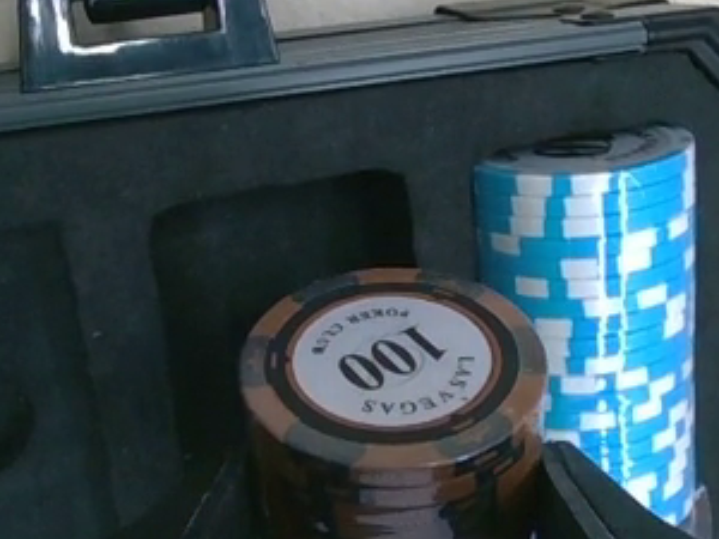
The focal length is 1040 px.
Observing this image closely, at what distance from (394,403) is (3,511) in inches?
3.15

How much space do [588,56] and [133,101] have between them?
0.073 m

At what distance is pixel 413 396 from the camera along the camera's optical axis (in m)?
0.129

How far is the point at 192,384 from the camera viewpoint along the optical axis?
170mm

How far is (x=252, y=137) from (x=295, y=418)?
0.048 m

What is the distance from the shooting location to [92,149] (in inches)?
5.86

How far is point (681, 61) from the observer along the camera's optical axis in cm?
17.4

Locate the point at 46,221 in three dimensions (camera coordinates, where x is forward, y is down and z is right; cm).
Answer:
(15.0, -0.7, -4.4)

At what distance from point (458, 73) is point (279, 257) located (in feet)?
0.152

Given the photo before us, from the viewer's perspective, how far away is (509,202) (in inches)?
6.42

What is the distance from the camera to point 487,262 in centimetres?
17.0

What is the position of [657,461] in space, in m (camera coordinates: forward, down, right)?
(0.176, 0.032, 0.051)

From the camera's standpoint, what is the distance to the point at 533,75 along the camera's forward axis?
0.165m

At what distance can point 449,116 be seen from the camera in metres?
0.163

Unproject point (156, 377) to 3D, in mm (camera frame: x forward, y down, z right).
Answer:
(162, 16, -31)

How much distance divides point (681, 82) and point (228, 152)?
0.079m

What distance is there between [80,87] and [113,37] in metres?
0.011

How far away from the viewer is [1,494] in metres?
0.173
